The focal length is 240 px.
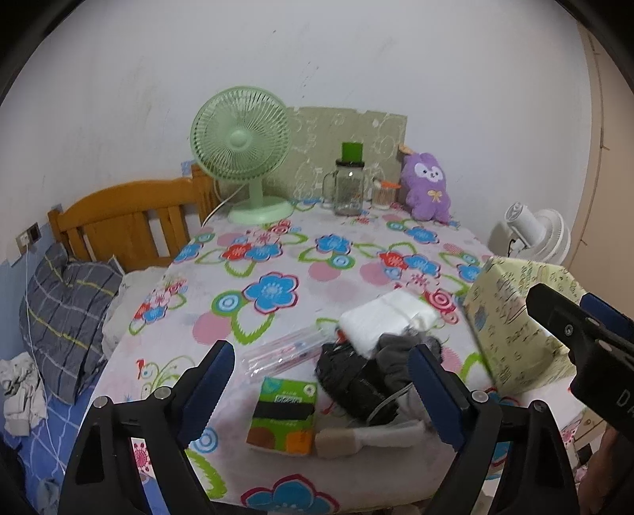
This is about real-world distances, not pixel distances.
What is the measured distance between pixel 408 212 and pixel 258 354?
57.8 cm

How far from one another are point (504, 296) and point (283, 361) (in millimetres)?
260

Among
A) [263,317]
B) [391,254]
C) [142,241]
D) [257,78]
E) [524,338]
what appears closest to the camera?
[524,338]

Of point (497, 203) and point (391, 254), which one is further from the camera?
point (497, 203)

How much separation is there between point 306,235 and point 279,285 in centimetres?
17.9

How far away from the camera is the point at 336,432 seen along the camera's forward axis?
0.169m

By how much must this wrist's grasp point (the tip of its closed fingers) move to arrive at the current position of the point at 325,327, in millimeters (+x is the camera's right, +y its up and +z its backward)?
(8, -28, -169)

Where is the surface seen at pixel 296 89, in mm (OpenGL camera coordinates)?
(-65, 514, -524)

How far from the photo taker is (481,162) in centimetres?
63.8

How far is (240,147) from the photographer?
41.2 centimetres

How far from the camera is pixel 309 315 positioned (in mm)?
318

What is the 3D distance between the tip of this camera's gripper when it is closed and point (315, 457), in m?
0.129

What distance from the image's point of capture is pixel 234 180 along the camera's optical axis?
1.571ft

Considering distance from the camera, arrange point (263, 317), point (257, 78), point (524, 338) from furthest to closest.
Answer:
1. point (257, 78)
2. point (263, 317)
3. point (524, 338)

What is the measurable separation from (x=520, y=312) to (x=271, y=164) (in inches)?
19.83

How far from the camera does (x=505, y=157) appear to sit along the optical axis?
61.6 cm

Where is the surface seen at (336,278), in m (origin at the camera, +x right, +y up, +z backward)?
(0.026, -0.002, -0.387)

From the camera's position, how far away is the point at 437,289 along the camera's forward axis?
0.365 m

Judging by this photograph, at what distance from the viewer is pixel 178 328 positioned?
0.287 meters

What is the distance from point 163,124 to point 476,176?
104.3 cm

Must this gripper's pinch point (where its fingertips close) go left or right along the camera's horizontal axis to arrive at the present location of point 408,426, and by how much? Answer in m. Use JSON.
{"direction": "right", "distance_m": 0.075}

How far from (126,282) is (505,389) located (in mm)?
855

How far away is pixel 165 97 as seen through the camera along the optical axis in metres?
0.474

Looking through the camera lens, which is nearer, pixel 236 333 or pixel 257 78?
pixel 236 333

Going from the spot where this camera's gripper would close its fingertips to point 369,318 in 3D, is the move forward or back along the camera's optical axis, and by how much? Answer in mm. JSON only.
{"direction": "forward", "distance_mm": 117}

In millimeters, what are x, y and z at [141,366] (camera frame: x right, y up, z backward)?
(-222, -111, -229)

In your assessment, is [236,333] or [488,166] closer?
[236,333]
